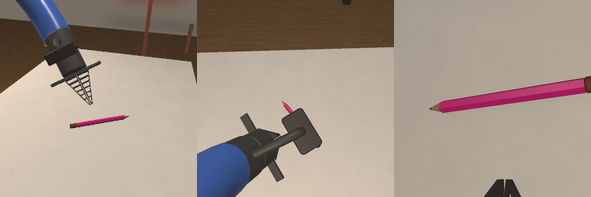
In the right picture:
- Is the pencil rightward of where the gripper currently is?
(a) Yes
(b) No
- a
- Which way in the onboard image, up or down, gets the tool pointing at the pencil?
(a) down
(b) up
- b
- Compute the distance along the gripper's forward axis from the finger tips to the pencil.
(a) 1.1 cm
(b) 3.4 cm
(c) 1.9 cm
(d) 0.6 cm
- b
